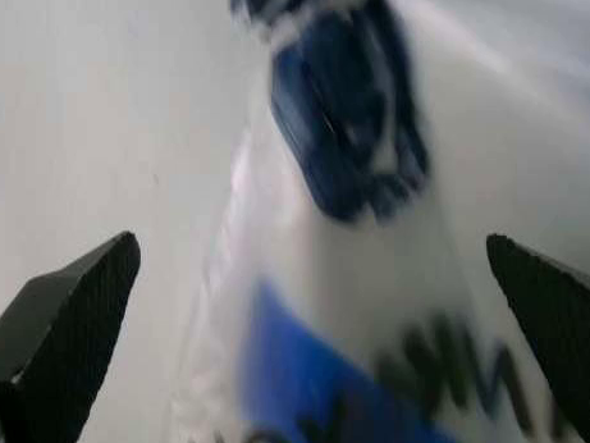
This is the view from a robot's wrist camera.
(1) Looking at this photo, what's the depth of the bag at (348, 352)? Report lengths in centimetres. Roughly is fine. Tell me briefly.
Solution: Roughly 20cm from the viewpoint.
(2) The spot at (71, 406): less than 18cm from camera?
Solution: yes
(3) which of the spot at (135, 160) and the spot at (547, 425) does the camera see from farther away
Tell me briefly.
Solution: The spot at (135, 160) is farther.
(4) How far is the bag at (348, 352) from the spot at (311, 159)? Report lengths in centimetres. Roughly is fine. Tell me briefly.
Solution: They're about 7cm apart.
